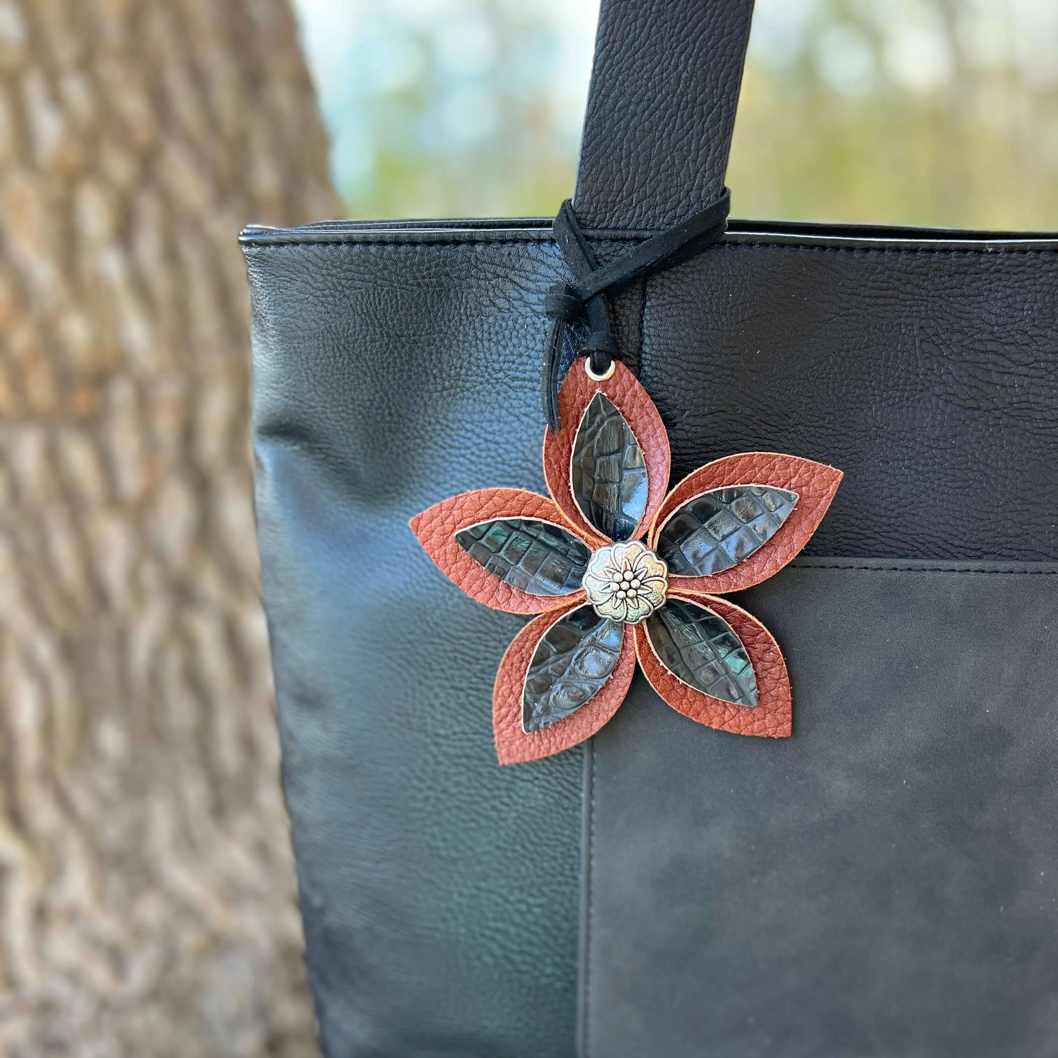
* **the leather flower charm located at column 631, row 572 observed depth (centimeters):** 31.6
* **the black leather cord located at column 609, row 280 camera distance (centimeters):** 31.9
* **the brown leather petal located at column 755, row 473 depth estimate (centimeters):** 32.1
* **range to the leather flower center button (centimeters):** 31.6
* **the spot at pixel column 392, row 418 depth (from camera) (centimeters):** 35.5
